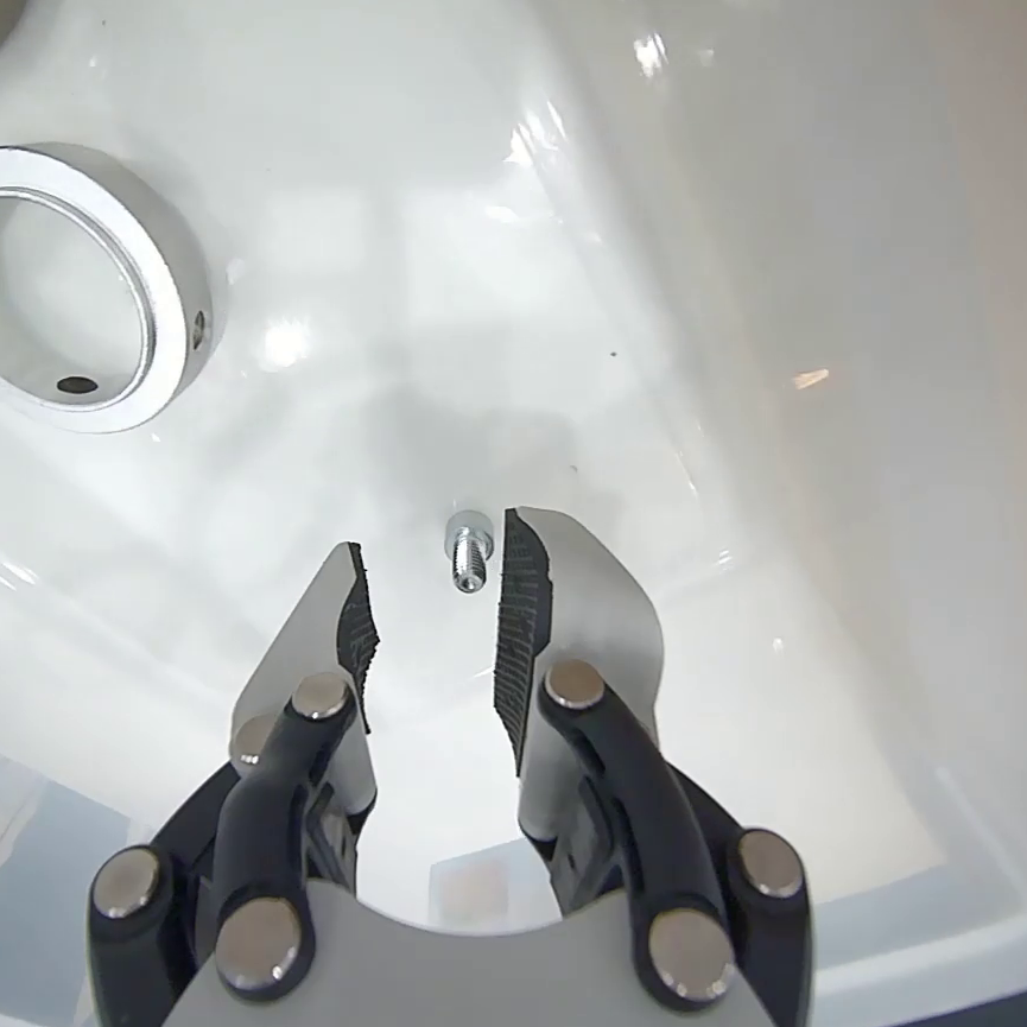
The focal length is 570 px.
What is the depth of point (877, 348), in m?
0.11
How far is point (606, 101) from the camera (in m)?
0.09
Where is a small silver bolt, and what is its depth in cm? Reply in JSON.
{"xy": [466, 563], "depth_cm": 14.0}
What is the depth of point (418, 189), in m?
0.10
